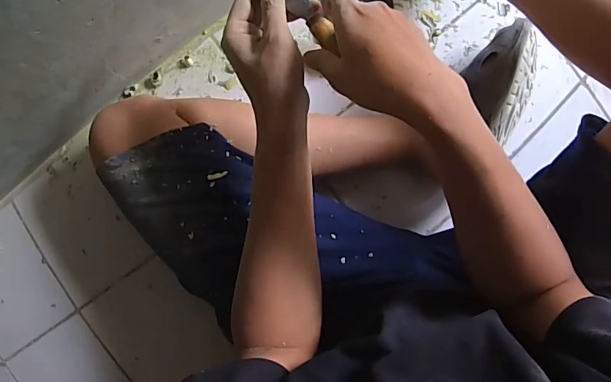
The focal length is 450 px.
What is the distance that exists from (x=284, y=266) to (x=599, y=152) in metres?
0.323

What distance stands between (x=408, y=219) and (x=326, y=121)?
178 millimetres

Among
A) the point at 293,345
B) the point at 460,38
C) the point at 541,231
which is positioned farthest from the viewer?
the point at 460,38

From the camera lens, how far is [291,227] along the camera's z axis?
0.416m

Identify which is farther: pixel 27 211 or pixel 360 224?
pixel 27 211

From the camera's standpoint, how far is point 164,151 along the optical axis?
0.481m

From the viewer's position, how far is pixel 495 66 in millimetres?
546

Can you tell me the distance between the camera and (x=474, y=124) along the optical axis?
319mm

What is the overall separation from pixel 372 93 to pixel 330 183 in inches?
12.29

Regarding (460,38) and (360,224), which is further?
(460,38)

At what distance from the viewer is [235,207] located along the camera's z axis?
19.51 inches

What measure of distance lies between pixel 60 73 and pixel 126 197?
0.164 metres

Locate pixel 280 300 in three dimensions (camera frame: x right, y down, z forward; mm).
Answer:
(-22, 105, 422)

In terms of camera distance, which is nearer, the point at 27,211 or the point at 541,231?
the point at 541,231

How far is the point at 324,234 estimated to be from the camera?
522 millimetres

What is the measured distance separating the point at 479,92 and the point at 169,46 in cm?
43.3

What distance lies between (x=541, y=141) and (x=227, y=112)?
0.476 metres

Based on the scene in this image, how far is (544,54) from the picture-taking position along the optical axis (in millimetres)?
622

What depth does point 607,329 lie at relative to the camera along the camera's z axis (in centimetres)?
27.4

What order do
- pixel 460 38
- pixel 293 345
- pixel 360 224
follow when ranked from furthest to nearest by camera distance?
pixel 460 38 > pixel 360 224 > pixel 293 345

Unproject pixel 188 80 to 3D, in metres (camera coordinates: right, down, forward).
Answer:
(-0.170, -0.157, 0.625)

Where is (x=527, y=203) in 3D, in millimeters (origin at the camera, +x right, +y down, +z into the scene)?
(185, 17, 349)

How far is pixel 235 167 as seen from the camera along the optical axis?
1.650ft
